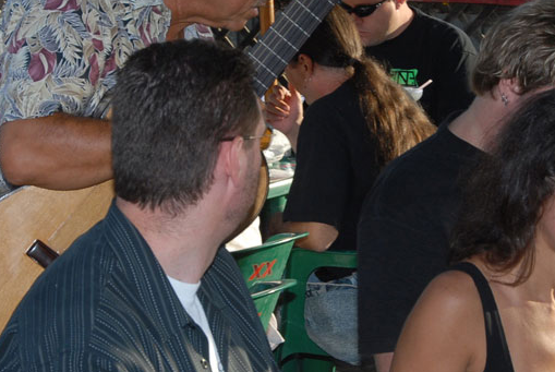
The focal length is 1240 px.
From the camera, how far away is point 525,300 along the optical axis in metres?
2.28

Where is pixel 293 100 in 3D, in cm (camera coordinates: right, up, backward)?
(6, 32, -473)

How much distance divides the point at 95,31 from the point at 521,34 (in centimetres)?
93

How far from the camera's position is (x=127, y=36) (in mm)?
2682

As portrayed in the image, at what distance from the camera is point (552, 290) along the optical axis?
232cm

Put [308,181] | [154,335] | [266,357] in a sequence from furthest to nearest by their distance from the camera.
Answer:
[308,181] > [266,357] > [154,335]

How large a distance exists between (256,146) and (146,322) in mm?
290

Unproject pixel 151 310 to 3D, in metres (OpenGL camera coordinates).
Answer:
(-0.17, -0.17, -1.69)

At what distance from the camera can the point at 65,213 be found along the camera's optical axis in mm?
2703

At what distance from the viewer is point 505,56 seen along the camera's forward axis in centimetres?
272

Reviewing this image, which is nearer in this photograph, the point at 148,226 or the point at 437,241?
the point at 148,226

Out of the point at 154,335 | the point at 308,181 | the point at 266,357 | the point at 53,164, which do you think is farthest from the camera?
the point at 308,181

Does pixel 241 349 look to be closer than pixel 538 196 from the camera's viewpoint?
Yes

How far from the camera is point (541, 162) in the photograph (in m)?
2.29

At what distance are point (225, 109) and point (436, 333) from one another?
70 cm

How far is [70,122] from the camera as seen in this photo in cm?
254

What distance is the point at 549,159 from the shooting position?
2285 mm

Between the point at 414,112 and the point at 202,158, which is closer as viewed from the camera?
the point at 202,158

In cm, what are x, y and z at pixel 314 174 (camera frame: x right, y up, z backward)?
(11, 4, -380)

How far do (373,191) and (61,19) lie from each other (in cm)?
75

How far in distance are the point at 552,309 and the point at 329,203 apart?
154cm

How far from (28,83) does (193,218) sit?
94 cm

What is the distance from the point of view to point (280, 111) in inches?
183
